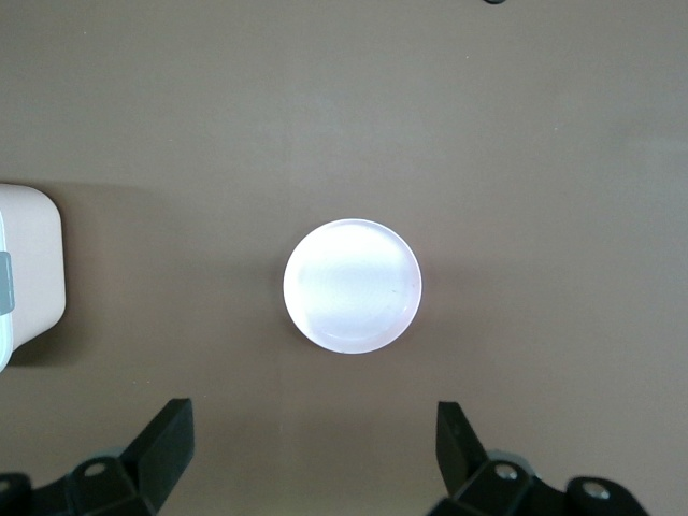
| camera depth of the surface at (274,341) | 588 mm |
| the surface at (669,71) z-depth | 537 mm |
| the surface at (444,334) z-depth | 589 mm |
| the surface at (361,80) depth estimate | 534 mm |
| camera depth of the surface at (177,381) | 596 mm |
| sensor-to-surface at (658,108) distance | 544 mm |
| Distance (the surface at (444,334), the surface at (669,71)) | 453 mm |
